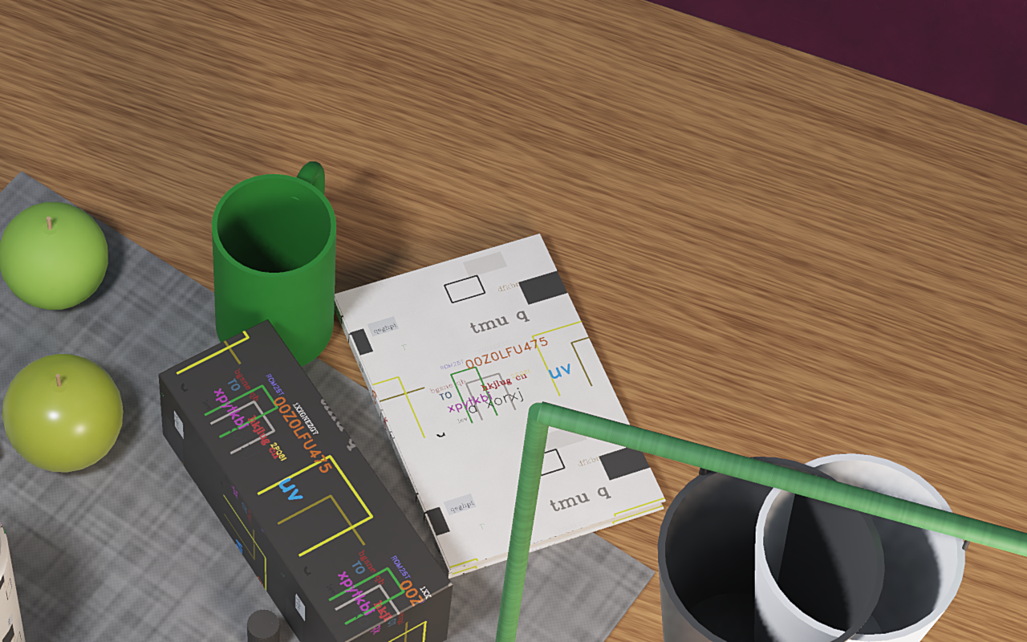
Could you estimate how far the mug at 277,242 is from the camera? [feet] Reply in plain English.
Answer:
In this image, the depth of the mug at 277,242 is roughly 5.6 feet.
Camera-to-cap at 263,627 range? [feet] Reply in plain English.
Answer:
The depth of the cap at 263,627 is 5.2 feet.
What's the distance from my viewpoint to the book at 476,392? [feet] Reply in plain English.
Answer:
The depth of the book at 476,392 is 5.5 feet.
